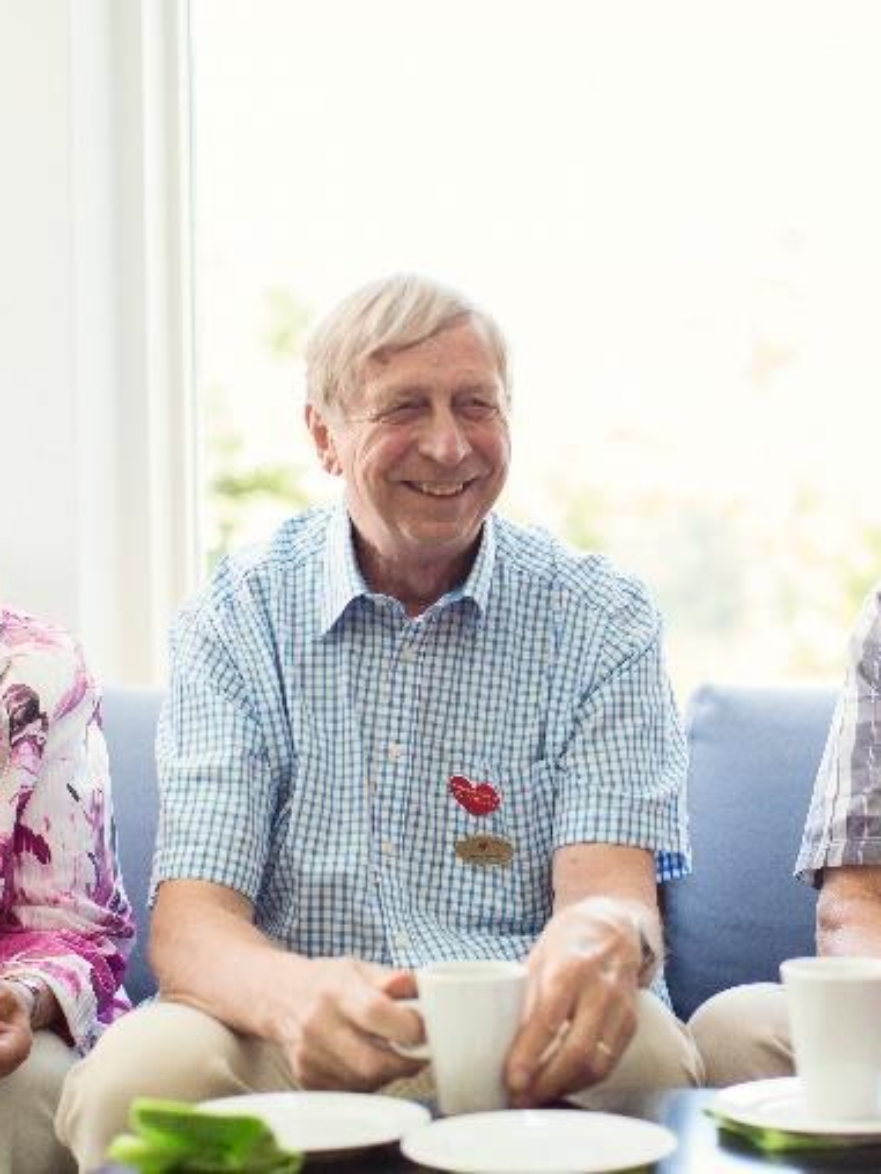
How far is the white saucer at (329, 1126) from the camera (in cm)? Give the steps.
Endpoints: (200, 1107), (428, 1109)
Real span ≈ 17.7 cm
Span in pixels = √((428 − 200)² + (1109 − 1107)²) = 228 px
Focal length ≈ 2120 px
Distance from the camera = focal length × real span / span in pixels = 2120 × 17.7 / 228 = 164.6 cm
